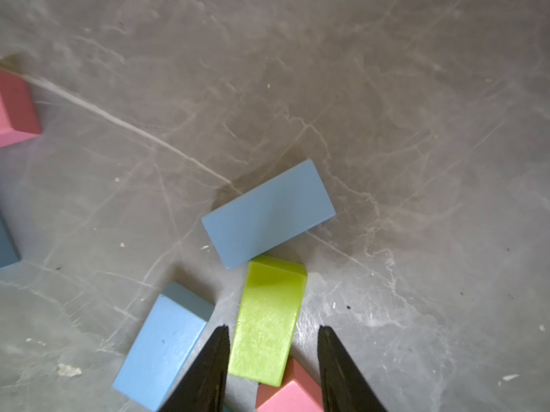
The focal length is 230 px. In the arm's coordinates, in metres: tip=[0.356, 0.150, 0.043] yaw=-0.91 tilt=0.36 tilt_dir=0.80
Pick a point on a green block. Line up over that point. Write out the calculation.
Green block: at (274, 289)
Where the gripper would land: (271, 315)
Error right in the picture ~ 0.001 m
Error up in the picture ~ 0.012 m
Picture right, in the arm's axes = (cos(yaw), sin(yaw)) = (cos(-0.91), sin(-0.91)) = (0.614, -0.790)
Picture up, in the arm's axes = (-sin(yaw), cos(yaw)) = (0.790, 0.614)
Move = error right * picture right + error up * picture up = 0.001 * (0.614, -0.790) + 0.012 * (0.790, 0.614) = (0.010, 0.007) m
Target = tip + move = (0.356, 0.150) + (0.010, 0.007) = (0.366, 0.157) m
Length of the move = sqrt(0.010**2 + 0.007**2) = 0.012 m
Lined up already (within 0.02 m)? 0.012 < 0.02, so yes
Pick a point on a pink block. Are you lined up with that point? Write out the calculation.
Pink block: at (297, 397)
Where the gripper would land: (271, 315)
Error right in the picture ~ 0.013 m
Error up in the picture ~ -0.047 m
Picture right, in the arm's axes = (cos(yaw), sin(yaw)) = (cos(-0.91), sin(-0.91)) = (0.614, -0.790)
Picture up, in the arm's axes = (-sin(yaw), cos(yaw)) = (0.790, 0.614)
Move = error right * picture right + error up * picture up = 0.013 * (0.614, -0.790) + (-0.047) * (0.790, 0.614) = (-0.029, -0.039) m
Target = tip + move = (0.356, 0.150) + (-0.029, -0.039) = (0.327, 0.111) m
Length of the move = sqrt((-0.029)**2 + (-0.039)**2) = 0.049 m
Lined up (within 0.02 m)? 0.049 >= 0.02, so no
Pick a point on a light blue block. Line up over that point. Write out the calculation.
Light blue block: at (285, 206)
Where the gripper would land: (271, 315)
Error right in the picture ~ 0.006 m
Error up in the picture ~ 0.049 m
Picture right, in the arm's axes = (cos(yaw), sin(yaw)) = (cos(-0.91), sin(-0.91)) = (0.614, -0.790)
Picture up, in the arm's axes = (-sin(yaw), cos(yaw)) = (0.790, 0.614)
Move = error right * picture right + error up * picture up = 0.006 * (0.614, -0.790) + 0.049 * (0.790, 0.614) = (0.042, 0.025) m
Target = tip + move = (0.356, 0.150) + (0.042, 0.025) = (0.398, 0.175) m
Length of the move = sqrt(0.042**2 + 0.025**2) = 0.049 m
Lined up already (within 0.02 m)? 0.049 >= 0.02, so no
